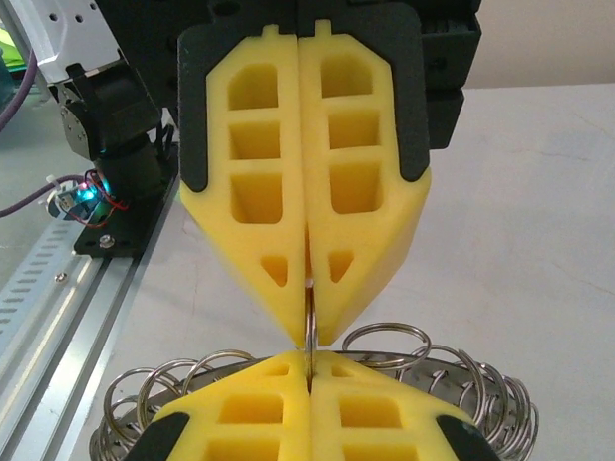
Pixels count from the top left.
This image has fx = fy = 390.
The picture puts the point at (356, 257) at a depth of 7.5 cm.
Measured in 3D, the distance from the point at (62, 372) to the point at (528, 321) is 36.0 cm.
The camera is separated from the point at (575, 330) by 29.7 cm.
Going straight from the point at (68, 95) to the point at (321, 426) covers 37.9 cm.
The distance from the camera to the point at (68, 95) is 33.8 cm.
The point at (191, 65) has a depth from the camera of 8.4 cm.
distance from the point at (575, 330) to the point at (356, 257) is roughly 30.4 cm
